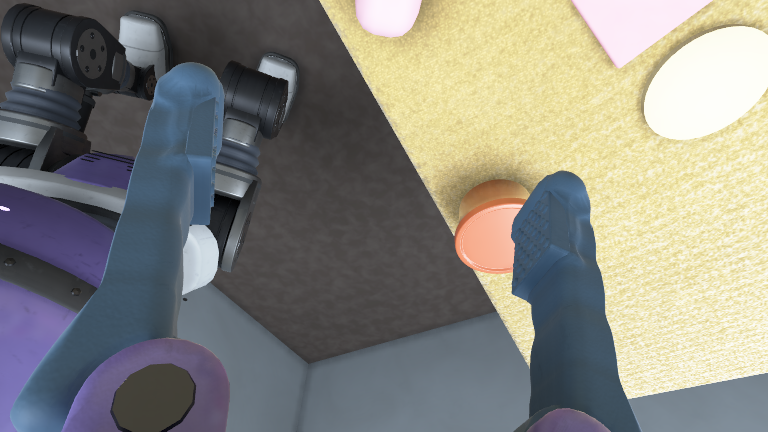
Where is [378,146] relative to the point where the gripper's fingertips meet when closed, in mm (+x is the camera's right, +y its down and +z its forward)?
(-17, -193, 1113)

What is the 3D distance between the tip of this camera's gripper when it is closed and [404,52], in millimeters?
237

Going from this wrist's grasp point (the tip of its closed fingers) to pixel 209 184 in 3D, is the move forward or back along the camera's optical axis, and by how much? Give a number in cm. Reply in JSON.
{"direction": "back", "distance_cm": 3.8}

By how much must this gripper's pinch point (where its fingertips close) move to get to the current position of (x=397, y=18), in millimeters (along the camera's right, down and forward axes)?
(9, -117, 148)

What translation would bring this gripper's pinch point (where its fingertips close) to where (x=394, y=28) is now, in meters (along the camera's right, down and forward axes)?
(0.007, -0.113, 0.154)

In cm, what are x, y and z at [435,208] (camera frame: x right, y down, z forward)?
(17.6, -2.6, 140.0)

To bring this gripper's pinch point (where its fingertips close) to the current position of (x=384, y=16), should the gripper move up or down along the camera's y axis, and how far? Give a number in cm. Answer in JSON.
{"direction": "up", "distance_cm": 11.8}

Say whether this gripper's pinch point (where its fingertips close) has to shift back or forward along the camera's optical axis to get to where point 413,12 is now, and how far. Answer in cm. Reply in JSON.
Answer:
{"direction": "forward", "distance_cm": 15.0}

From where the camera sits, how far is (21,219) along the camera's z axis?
0.405 meters

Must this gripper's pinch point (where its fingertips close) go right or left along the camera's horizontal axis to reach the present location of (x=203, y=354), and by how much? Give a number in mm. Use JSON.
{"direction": "left", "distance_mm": 26}

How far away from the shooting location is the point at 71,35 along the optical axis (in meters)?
0.701

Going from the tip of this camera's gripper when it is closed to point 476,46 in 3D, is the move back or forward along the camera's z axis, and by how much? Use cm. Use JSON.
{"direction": "forward", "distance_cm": 20.1}

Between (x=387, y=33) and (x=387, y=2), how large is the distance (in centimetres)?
2.3

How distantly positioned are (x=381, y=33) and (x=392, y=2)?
0.081 ft

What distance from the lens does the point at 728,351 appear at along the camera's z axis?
614mm

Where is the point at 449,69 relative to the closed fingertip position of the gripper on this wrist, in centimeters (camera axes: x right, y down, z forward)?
(5.6, -10.6, 21.4)

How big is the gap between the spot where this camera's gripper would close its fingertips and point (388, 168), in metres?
1.172

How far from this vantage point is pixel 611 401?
76 mm

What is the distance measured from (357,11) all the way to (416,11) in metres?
0.042

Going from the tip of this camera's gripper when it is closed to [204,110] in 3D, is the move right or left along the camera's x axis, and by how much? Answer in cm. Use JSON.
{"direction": "left", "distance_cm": 4.6}
